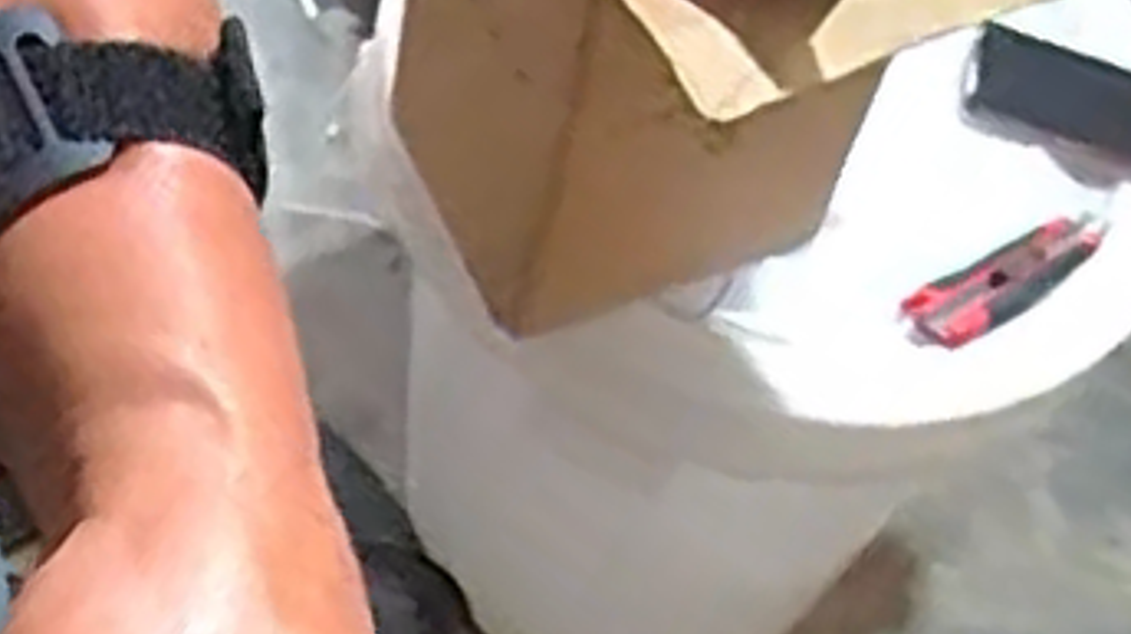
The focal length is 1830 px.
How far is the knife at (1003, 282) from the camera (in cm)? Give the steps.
Edge pixels: (907, 331), (1107, 230)
Actual size across the line of sight ≈ 12.3 cm
Apparent size = √((1107 − 907)² + (331 − 230)²) = 224 px
Depth = focal length × actual size / apparent size = 1830 × 12.3 / 224 = 100.5 cm
